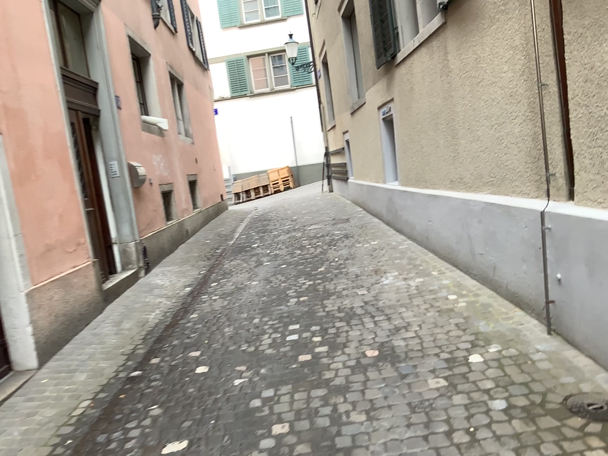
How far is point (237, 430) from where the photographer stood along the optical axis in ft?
8.77

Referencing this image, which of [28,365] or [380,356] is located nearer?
[380,356]

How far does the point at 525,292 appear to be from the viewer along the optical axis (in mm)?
3674

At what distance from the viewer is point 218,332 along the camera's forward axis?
419cm

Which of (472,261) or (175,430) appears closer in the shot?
(175,430)

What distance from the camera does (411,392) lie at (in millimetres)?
2766

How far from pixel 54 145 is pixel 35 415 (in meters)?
2.34

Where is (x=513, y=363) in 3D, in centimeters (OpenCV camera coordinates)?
(123, 77, 290)

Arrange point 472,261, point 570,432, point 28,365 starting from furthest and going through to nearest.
1. point 472,261
2. point 28,365
3. point 570,432

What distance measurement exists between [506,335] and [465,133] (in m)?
1.91

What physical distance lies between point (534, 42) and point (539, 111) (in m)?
0.42

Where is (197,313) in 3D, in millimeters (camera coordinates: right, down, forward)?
(-958, 804, 4762)

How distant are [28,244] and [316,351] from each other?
2374 millimetres

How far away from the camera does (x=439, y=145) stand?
16.4ft

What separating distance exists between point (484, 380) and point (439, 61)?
2963 millimetres

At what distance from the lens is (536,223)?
340 centimetres

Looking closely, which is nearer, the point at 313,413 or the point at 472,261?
the point at 313,413

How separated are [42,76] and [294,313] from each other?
2992mm

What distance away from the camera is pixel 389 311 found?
403 cm

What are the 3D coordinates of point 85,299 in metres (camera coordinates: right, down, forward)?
(-1.84, 0.61, 4.37)

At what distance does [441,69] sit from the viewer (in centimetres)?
456

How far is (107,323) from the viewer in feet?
15.5

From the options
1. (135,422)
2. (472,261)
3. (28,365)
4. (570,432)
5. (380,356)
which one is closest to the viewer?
(570,432)
